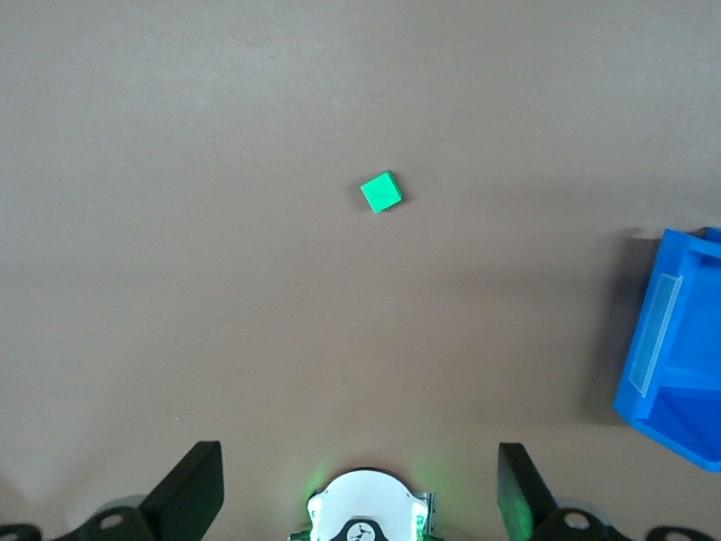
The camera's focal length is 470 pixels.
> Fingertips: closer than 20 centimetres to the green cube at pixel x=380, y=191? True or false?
False.
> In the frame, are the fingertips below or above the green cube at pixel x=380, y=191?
Below.
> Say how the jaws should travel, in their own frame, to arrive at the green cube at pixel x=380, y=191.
Left by 0.2 centimetres; up by 14.7 centimetres; forward by 38.2 centimetres.
